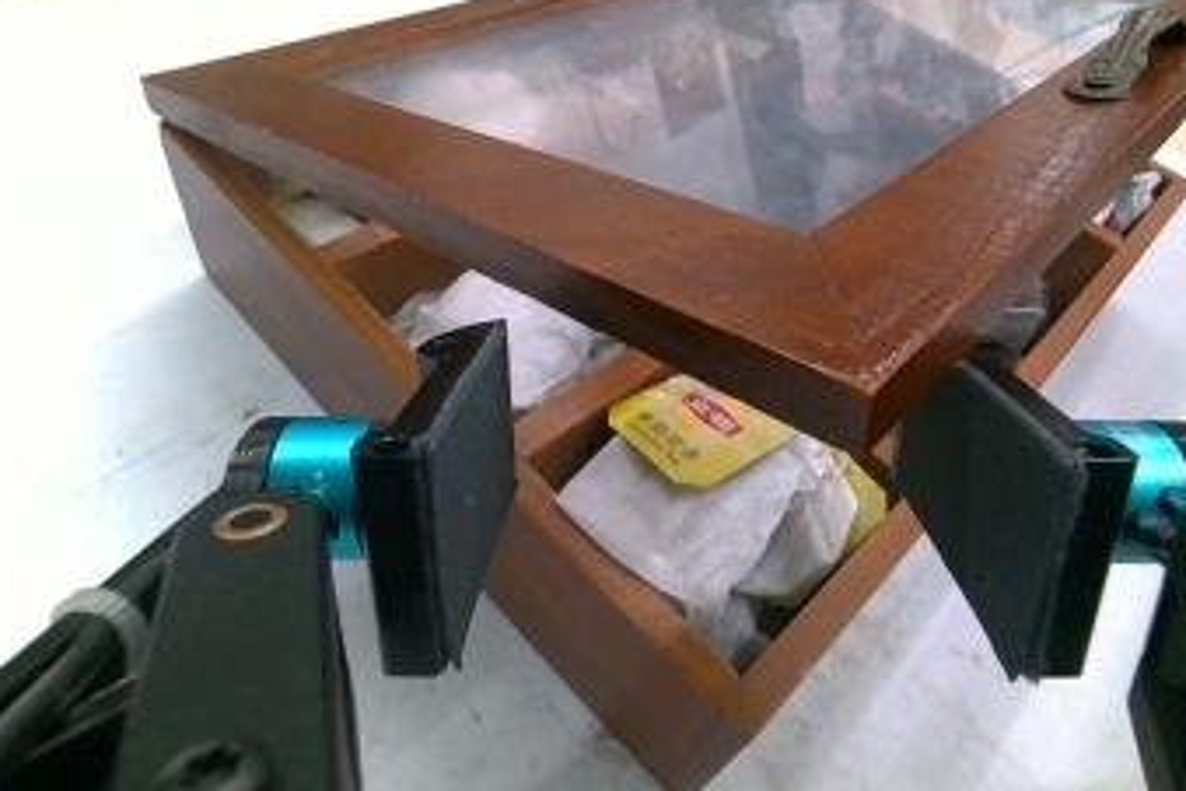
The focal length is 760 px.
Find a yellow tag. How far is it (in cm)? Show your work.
Pixel: (694, 432)
Edges: (624, 399), (746, 460)
Size in pixels = √((746 − 624)² + (460 − 399)²) = 136 px
Real size ≈ 2.8 cm
Depth = focal length × real size / size in pixels = 760 × 2.8 / 136 = 15.6 cm
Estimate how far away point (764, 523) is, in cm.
14.0
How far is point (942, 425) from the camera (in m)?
0.09
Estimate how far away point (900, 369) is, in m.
0.07
